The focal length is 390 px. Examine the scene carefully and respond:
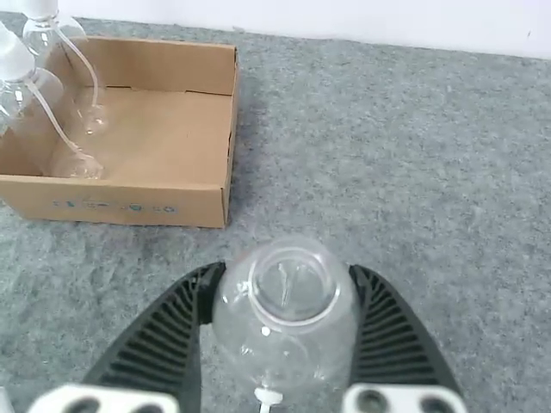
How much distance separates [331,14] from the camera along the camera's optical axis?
436 mm

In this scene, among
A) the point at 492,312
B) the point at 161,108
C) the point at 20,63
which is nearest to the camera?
the point at 20,63

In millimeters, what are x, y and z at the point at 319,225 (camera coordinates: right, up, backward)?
(31, -16, -330)

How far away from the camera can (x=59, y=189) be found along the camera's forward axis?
260mm

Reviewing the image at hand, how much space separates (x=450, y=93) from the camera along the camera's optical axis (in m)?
0.44

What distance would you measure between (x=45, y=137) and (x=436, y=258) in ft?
1.11

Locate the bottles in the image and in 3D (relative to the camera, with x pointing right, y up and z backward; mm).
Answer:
(31, 81), at (-164, 82, -253)

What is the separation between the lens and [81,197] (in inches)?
10.55

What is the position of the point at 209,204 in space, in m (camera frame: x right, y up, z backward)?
(-0.053, 0.002, -0.277)

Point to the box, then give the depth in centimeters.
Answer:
(129,185), 25.6 centimeters

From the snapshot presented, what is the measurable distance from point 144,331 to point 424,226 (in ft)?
0.95

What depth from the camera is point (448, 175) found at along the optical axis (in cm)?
37.4

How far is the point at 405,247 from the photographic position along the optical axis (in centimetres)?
32.6

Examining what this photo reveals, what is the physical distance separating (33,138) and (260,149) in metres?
0.19

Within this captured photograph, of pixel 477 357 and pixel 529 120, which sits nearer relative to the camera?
pixel 477 357

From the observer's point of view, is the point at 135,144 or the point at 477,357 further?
the point at 135,144

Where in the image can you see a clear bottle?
[285,323]

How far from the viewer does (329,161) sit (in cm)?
37.0

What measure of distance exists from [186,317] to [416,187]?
11.93 inches

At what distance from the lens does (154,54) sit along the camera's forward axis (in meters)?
0.35
